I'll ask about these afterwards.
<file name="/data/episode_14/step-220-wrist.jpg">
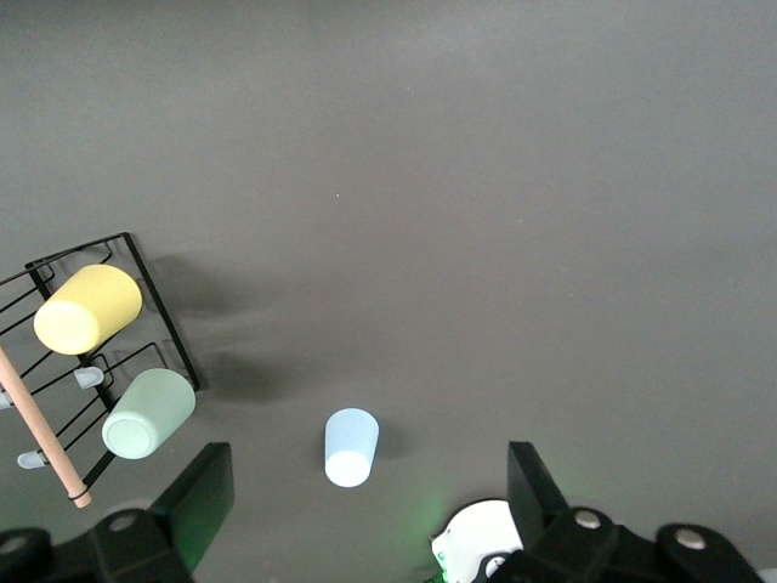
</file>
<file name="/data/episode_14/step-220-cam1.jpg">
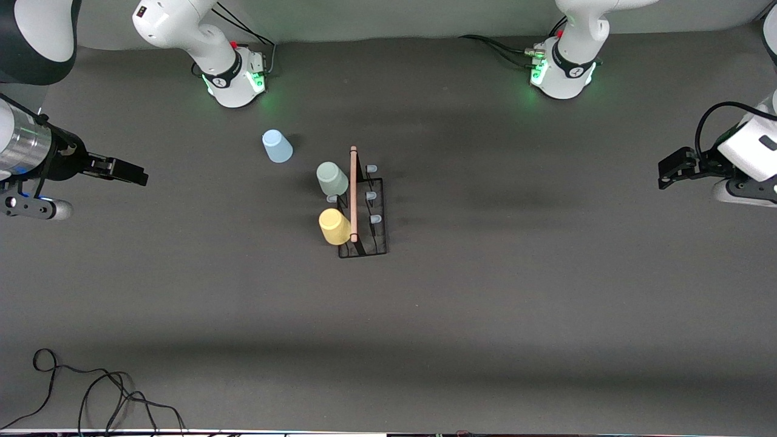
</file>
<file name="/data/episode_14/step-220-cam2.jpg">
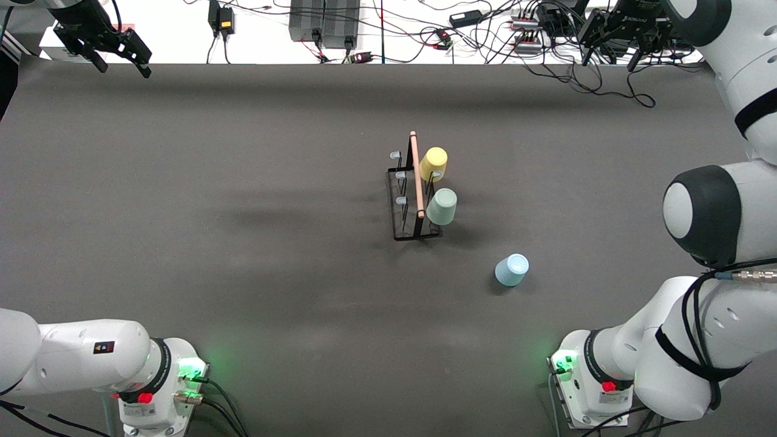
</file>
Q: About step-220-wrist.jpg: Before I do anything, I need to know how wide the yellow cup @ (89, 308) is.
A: Approx. 0.065 meters
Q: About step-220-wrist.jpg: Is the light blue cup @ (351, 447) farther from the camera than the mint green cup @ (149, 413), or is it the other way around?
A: The light blue cup
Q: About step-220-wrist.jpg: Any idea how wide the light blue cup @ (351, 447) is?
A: Approx. 0.071 meters
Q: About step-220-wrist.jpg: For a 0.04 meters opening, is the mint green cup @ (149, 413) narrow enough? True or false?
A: False
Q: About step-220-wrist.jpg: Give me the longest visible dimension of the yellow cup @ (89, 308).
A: Approx. 0.117 meters
